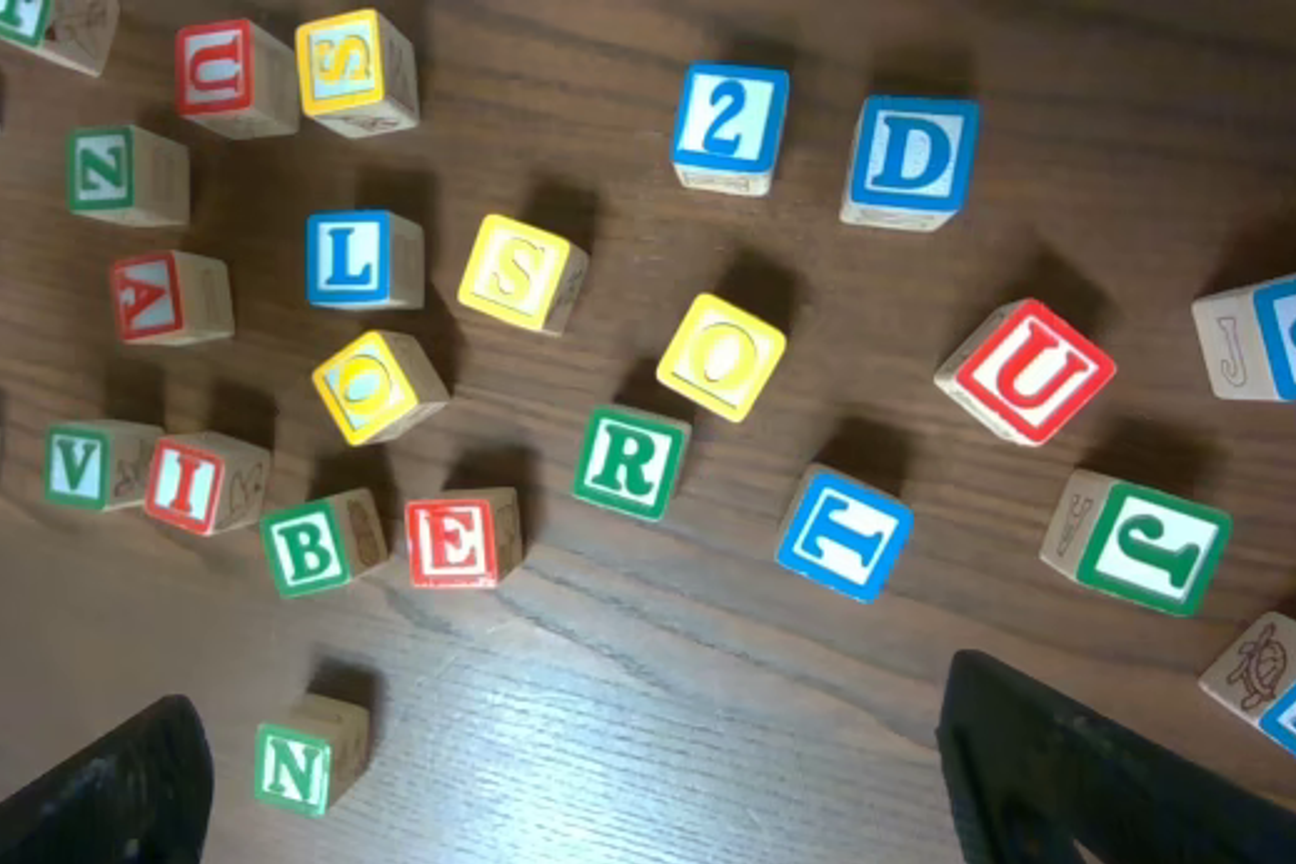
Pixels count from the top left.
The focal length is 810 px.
Query: Which is horizontally closer to the left edge of the image, the red-faced cube seen at column 1030, row 370 or the yellow cube seen at column 530, row 265?
A) the yellow cube
B) the red-faced cube
Result: A
Query: In the image, which direction should the red-faced cube seen at column 1030, row 370 be nudged to increase its distance from the yellow cube seen at column 530, row 265, left or right?
A) left
B) right
Result: B
